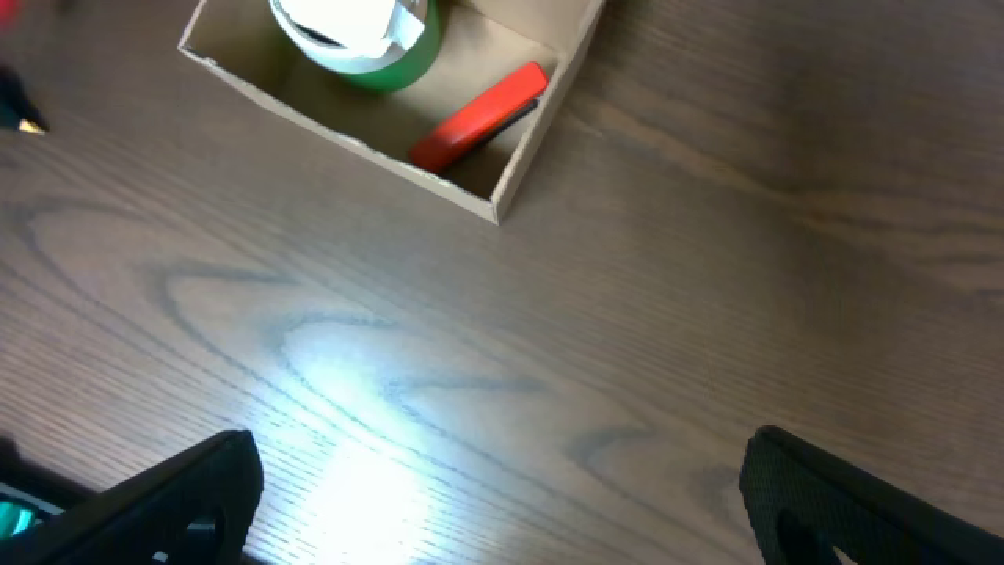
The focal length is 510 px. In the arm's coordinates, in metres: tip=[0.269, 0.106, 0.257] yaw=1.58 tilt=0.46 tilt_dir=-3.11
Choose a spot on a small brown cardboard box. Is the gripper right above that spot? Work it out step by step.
Small brown cardboard box: at (504, 33)
Where the gripper would land: (502, 340)
Gap right in the picture ≈ -0.001 m
Gap up in the picture ≈ 0.219 m
Picture right, in the arm's axes = (cos(yaw), sin(yaw)) = (cos(1.58), sin(1.58)) = (-0.009, 1.000)
Picture up, in the arm's axes = (-sin(yaw), cos(yaw)) = (-1.000, -0.009)
Move = gap right × picture right + gap up × picture up = -0.001 × (-0.009, 1.000) + 0.219 × (-1.000, -0.009) = (-0.219, -0.003) m
New position = tip + move = (0.269, 0.106) + (-0.219, -0.003) = (0.050, 0.103) m
Distance to move = √((-0.219)² + (-0.003)²) = 0.219 m
Lined up (within 0.02 m)? 0.219 ≥ 0.02, so no
